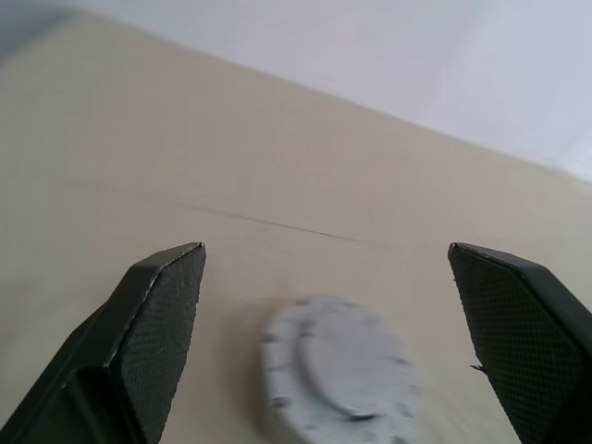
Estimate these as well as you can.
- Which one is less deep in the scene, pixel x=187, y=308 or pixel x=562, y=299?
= pixel x=562, y=299
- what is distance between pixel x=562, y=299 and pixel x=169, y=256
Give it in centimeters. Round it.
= 8
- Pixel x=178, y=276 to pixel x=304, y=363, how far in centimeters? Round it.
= 9
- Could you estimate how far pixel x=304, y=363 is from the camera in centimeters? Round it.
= 16
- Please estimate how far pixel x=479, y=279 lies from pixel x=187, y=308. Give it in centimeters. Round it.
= 7
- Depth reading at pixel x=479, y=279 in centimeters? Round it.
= 9
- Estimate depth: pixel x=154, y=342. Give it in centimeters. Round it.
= 7
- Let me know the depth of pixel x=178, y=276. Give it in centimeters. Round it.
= 8
